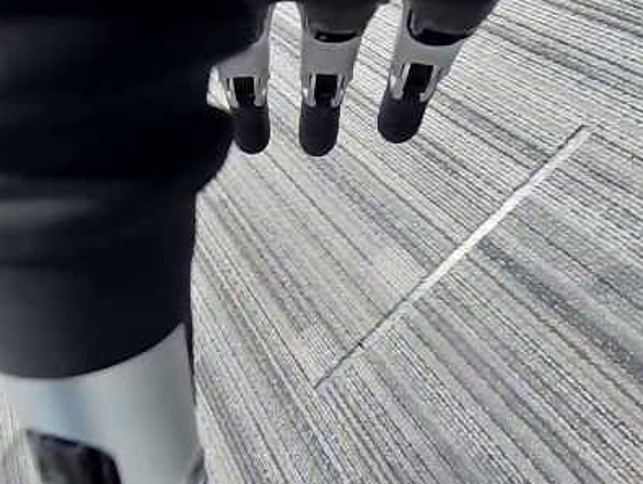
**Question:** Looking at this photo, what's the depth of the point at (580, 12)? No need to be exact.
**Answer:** ~46 cm

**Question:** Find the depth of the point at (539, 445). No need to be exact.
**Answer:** ~36 cm

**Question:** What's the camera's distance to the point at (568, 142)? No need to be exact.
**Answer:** ~43 cm

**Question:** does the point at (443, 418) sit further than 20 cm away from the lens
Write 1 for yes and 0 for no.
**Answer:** 1

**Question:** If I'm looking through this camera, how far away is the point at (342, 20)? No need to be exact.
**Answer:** ~12 cm

